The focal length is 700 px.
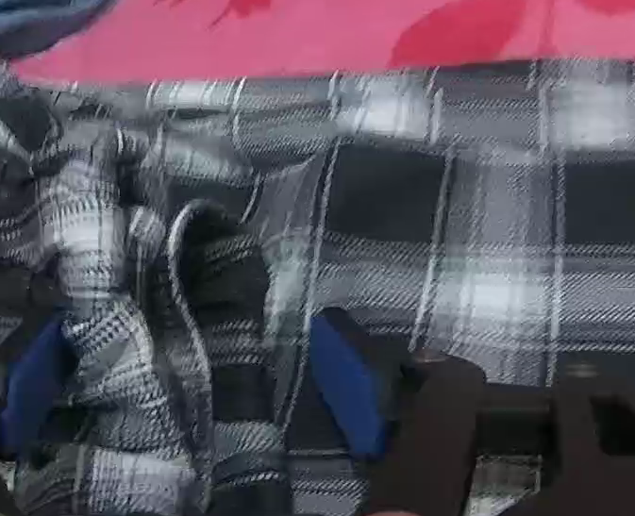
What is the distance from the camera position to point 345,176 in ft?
0.692

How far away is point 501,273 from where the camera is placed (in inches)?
7.00

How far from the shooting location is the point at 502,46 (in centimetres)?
24.5

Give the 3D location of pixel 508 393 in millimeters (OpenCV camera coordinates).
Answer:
(28, 20, 97)

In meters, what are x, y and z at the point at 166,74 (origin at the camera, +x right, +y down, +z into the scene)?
(-0.069, -0.085, 0.314)

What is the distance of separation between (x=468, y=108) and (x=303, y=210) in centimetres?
6.2

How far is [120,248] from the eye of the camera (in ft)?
0.481

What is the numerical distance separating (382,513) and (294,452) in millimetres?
82

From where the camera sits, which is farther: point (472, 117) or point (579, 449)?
point (472, 117)

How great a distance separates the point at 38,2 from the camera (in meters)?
0.368

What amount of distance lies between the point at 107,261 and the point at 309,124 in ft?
0.353

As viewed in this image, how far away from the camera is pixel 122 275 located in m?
0.143

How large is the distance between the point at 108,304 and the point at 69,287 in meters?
0.011

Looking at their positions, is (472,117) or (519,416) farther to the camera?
(472,117)

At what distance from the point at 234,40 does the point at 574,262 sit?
0.654ft

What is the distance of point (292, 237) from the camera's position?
8.01 inches

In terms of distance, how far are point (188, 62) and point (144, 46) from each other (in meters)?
0.041

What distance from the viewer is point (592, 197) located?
0.181m

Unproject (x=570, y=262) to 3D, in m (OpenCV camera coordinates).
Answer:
(0.065, 0.002, 0.173)

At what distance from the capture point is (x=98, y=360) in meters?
0.132
